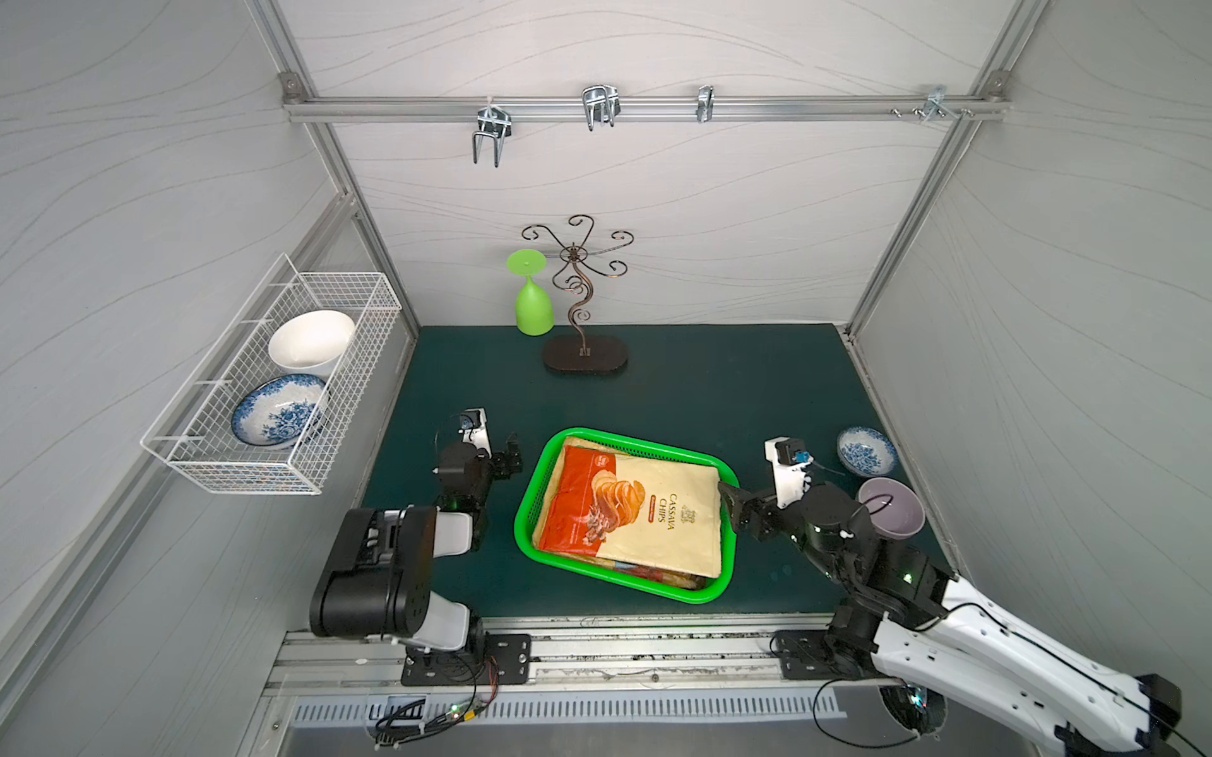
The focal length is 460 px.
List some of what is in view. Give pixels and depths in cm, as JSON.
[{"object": "brown Kettle chips bag", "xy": [668, 578], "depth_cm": 78.8}, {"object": "small blue patterned bowl", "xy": [868, 451], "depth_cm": 99.3}, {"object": "green plastic wine glass", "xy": [538, 320], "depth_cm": 98.8}, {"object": "dark metal ornament stand", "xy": [565, 354], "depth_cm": 117.1}, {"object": "aluminium base rail", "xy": [658, 668], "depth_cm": 74.3}]
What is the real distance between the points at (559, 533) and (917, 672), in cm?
52.9
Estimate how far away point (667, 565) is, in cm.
73.7
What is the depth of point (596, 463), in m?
0.839
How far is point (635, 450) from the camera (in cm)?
91.4
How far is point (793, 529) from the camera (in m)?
0.618
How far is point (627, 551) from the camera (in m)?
0.749
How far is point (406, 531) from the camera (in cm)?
48.3
